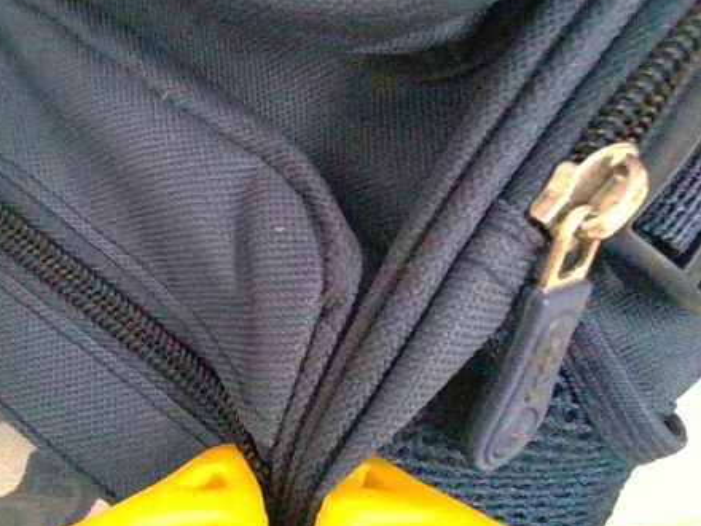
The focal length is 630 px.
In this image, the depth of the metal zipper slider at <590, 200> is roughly 8.0 centimetres.
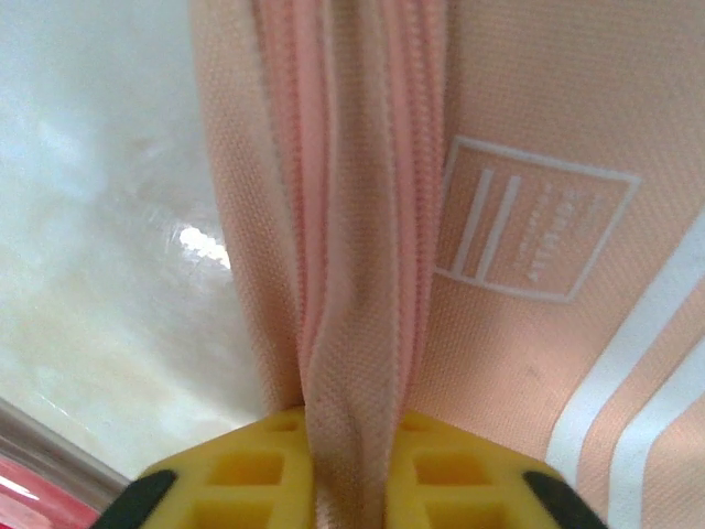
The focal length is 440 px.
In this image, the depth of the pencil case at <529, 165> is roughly 7.1 centimetres.
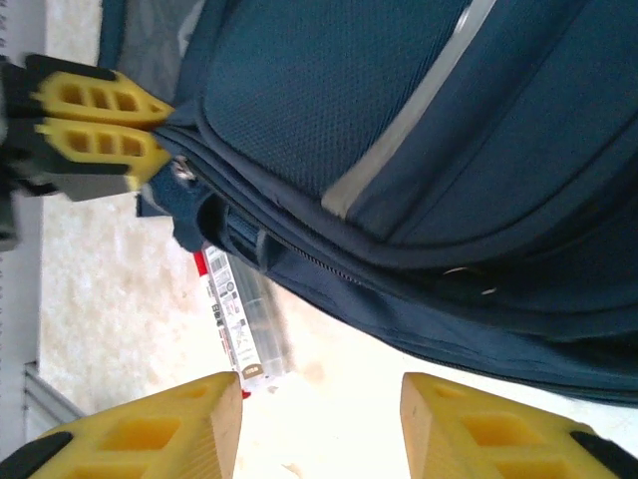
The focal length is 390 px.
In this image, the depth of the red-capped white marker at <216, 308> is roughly 32.0 centimetres.
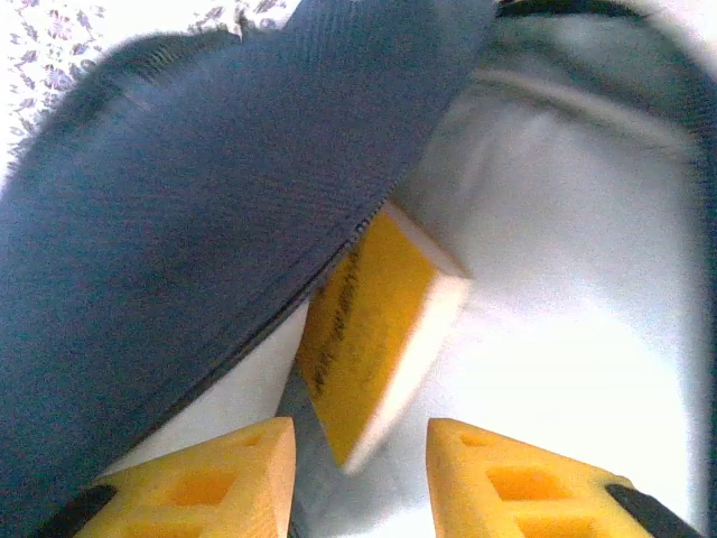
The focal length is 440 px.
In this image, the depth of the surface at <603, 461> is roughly 12.3 centimetres.
